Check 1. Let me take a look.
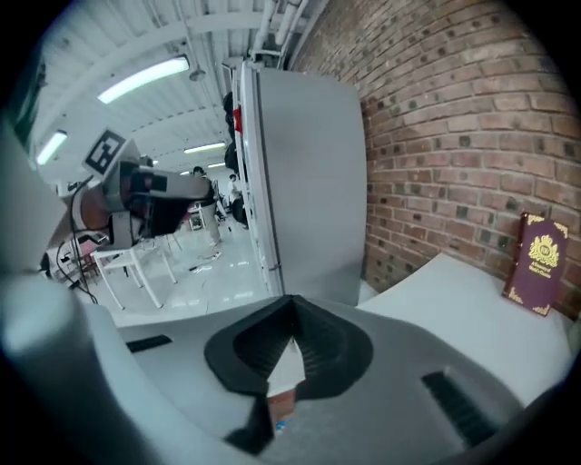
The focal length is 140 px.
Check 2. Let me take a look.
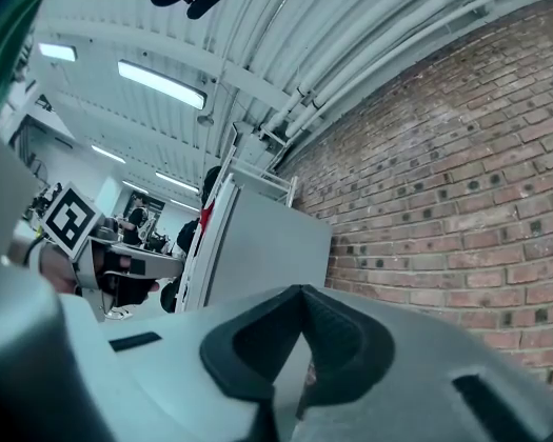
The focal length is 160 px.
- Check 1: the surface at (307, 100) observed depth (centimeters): 43
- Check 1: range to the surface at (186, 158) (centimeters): 362
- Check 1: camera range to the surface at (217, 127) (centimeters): 286
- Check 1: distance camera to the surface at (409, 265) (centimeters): 51
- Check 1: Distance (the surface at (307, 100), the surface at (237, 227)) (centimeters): 395
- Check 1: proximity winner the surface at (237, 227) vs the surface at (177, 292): surface at (177, 292)
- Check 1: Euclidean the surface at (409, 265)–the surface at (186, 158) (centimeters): 566
